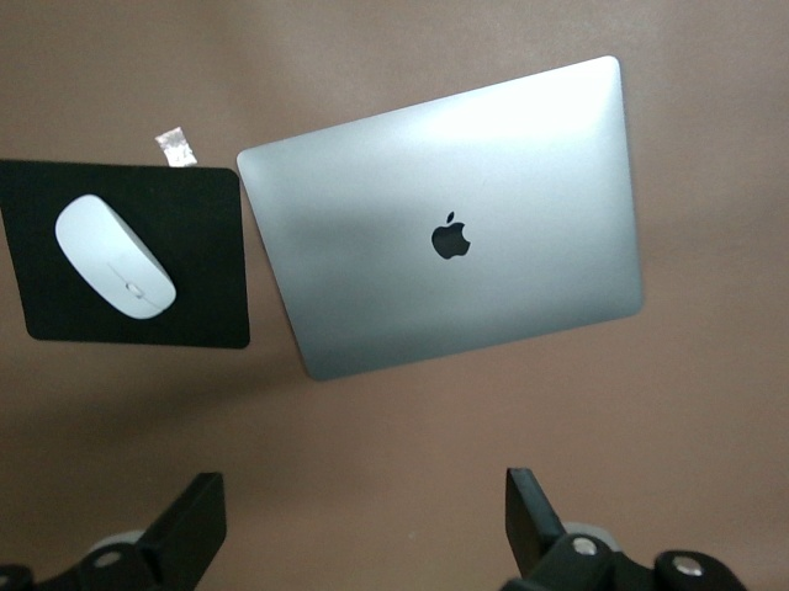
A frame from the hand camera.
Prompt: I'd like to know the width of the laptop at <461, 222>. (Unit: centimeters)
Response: 21.0 centimeters.

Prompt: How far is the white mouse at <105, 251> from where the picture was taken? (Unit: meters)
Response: 0.390 meters.

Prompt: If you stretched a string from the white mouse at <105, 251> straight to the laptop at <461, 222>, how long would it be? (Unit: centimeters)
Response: 29.4 centimeters.

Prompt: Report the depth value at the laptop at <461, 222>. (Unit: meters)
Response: 0.392 meters.

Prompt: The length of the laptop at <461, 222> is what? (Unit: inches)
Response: 11.9 inches.

